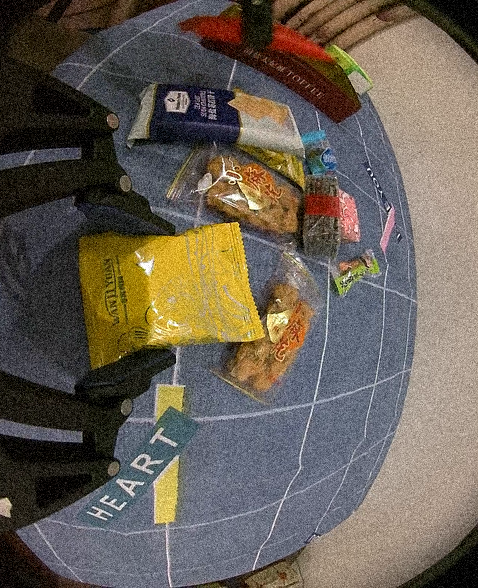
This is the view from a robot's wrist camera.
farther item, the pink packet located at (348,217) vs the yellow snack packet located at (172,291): The pink packet.
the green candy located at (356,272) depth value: 19 centimeters.
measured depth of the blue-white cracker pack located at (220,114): 12 centimeters.
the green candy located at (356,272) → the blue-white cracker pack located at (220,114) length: 18 centimeters.
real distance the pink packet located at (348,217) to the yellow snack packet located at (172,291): 16 centimeters.
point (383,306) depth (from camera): 24 centimeters.
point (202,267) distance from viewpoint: 12 centimeters.
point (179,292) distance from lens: 11 centimeters.
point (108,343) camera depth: 10 centimeters.
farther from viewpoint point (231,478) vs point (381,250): Point (381,250).
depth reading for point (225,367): 14 centimeters.
